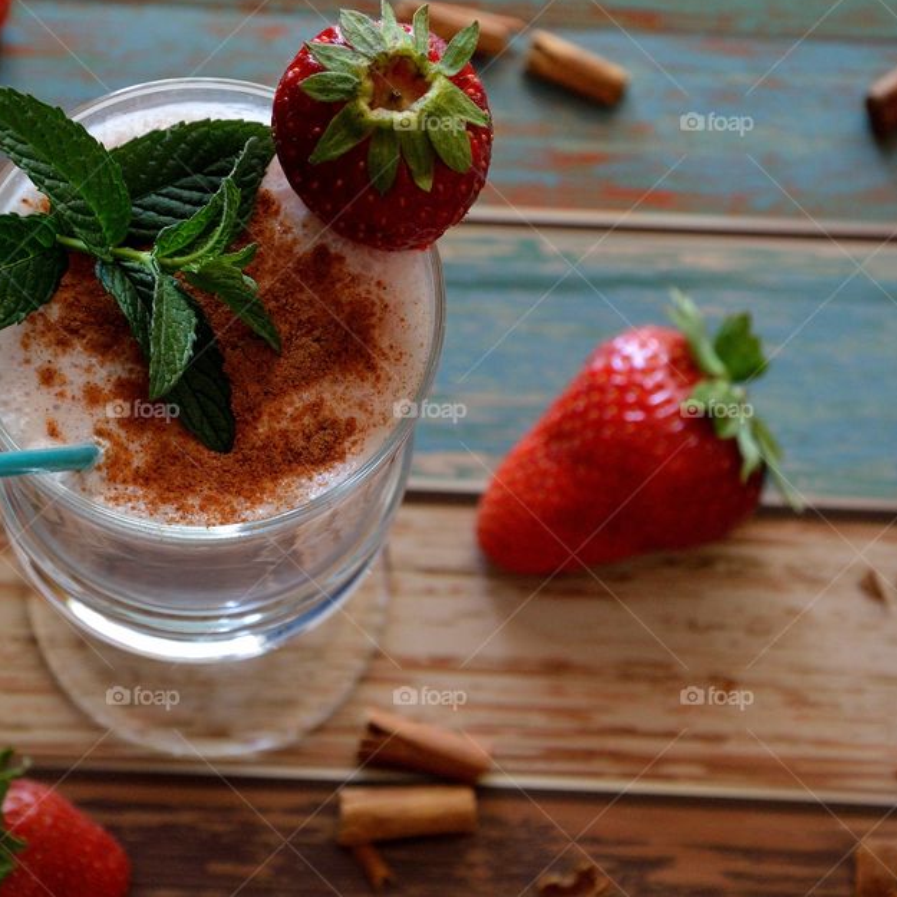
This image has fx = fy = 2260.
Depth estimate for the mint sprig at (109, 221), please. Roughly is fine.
14 in

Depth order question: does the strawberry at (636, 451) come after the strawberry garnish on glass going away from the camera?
Yes

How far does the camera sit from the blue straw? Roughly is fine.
14 in

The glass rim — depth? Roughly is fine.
14 in

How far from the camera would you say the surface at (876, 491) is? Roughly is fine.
18 in

